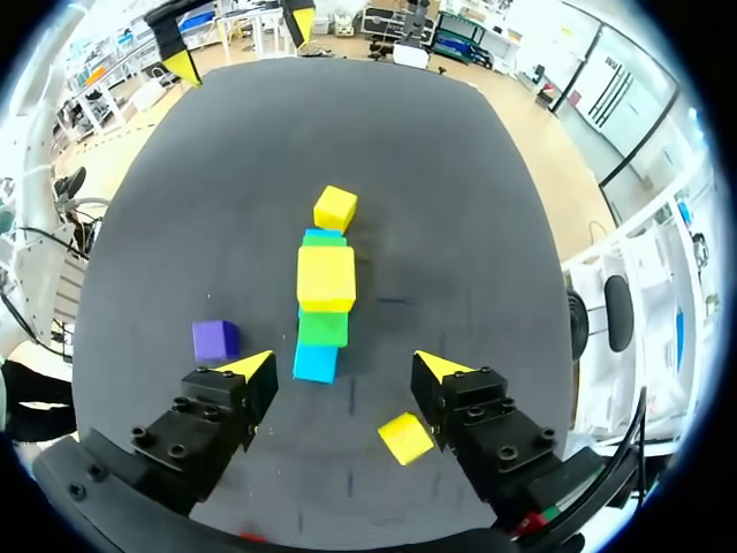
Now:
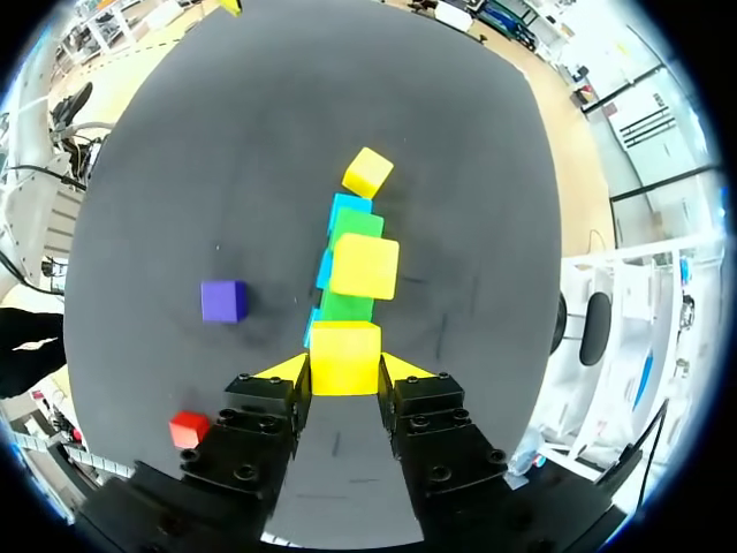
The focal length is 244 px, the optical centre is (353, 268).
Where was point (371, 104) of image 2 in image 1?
[335, 151]
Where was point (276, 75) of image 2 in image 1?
[250, 140]
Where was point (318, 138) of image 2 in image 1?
[291, 189]
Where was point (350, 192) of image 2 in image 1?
[321, 229]
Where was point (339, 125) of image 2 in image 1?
[308, 174]
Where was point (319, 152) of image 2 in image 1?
[293, 201]
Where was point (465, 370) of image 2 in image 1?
hidden
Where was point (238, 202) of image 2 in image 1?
[225, 253]
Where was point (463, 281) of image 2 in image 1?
[454, 295]
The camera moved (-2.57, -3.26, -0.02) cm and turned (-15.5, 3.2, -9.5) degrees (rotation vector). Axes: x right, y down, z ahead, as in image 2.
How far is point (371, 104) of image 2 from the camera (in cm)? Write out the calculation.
Match in image 1: (335, 151)
Lens distortion: too large to triangulate
Estimated depth: about 22.7 cm
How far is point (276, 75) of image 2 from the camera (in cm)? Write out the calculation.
Match in image 1: (250, 140)
Lens distortion: too large to triangulate
Estimated depth: about 21.0 cm
